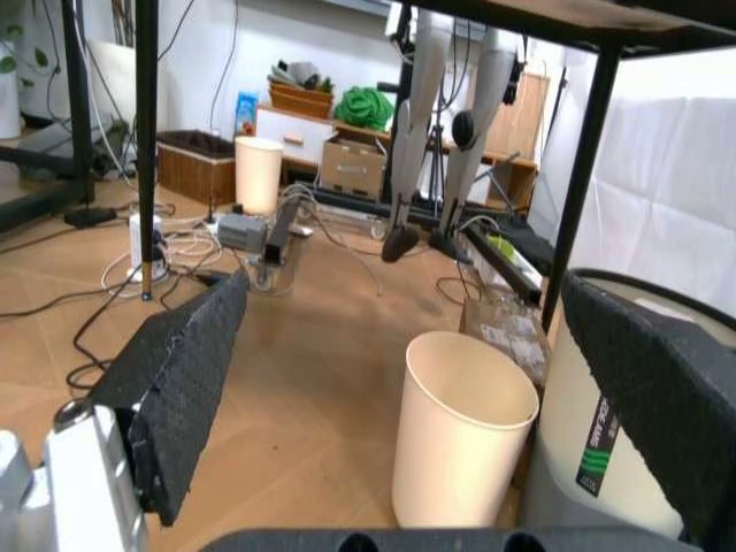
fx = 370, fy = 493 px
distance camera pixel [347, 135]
About 224 cm

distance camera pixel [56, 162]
About 157 cm

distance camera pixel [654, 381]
About 8 cm

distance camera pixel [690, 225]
About 133 cm

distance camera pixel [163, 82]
About 224 cm

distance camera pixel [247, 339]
About 107 cm

